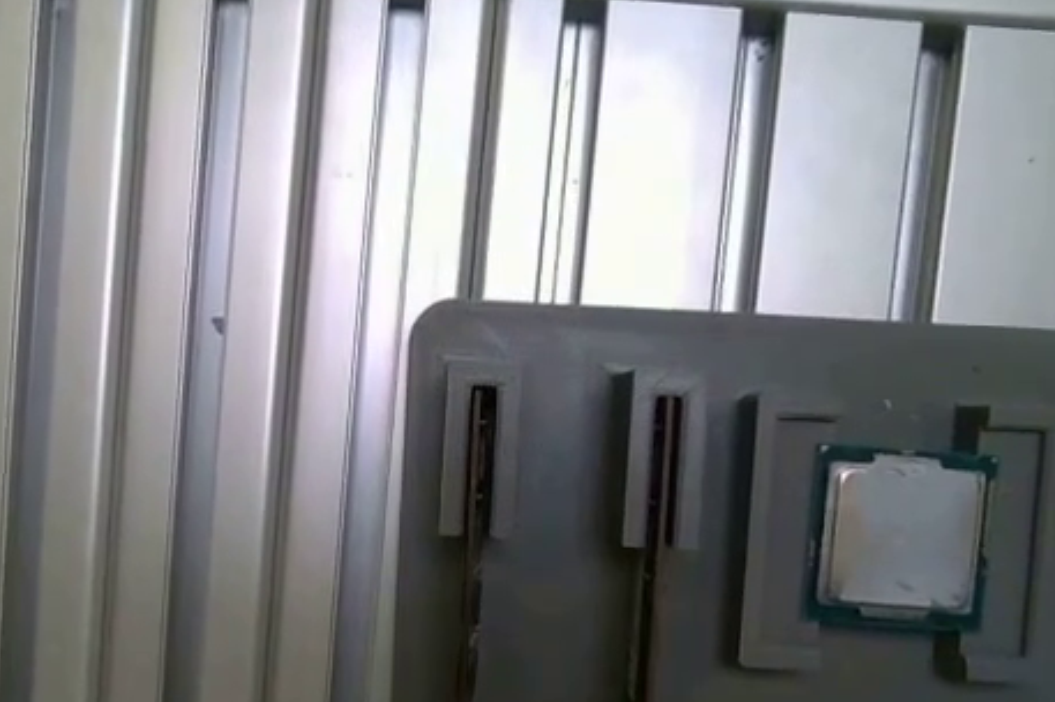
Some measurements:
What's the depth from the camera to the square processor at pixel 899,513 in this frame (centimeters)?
about 18.5 centimeters
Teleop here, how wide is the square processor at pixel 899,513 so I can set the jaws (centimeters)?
about 3.4 centimeters
